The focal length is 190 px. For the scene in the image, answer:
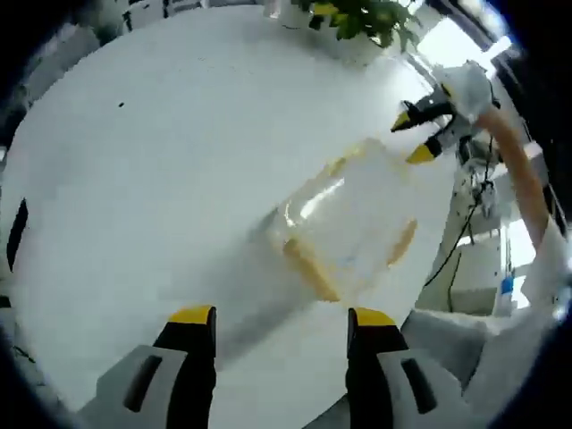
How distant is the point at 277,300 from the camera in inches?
7.59

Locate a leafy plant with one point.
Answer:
[357,18]

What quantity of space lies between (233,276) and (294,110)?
249mm

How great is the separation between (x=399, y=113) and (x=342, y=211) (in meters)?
0.381

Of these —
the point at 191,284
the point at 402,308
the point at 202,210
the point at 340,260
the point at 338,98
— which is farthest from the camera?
the point at 338,98

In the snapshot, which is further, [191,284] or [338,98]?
[338,98]

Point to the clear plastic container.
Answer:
(350, 222)

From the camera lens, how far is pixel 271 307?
0.189 meters

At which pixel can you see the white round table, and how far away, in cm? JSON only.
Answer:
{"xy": [161, 161], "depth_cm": 18.4}

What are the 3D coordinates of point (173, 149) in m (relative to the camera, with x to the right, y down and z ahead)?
(-0.133, -0.087, 0.192)

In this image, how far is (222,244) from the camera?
188mm

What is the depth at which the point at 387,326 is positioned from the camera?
0.078 meters

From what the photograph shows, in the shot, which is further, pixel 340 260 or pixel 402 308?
pixel 402 308

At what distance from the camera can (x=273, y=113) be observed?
0.244m

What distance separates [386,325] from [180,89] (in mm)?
364

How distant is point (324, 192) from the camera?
0.785 feet

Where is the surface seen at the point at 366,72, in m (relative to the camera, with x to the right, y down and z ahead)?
(0.244, -0.429, 0.382)

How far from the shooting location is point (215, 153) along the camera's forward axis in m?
0.207

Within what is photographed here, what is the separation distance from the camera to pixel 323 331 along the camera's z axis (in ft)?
0.657

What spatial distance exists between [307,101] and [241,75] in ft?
0.407
